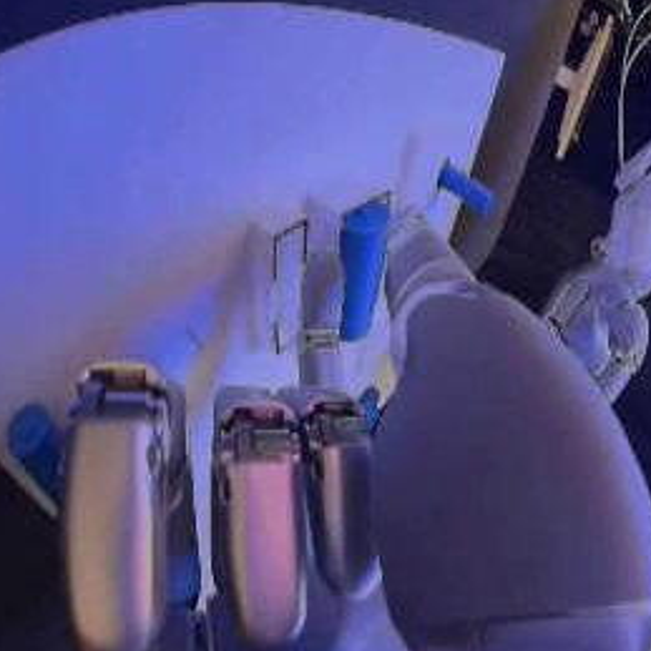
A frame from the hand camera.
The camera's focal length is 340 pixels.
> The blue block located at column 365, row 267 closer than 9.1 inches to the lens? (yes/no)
Yes
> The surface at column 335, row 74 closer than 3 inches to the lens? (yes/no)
No
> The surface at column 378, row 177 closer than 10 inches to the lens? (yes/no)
Yes
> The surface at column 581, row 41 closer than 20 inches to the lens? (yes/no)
No
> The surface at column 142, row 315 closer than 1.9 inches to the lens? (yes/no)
No
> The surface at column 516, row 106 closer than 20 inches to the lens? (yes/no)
Yes
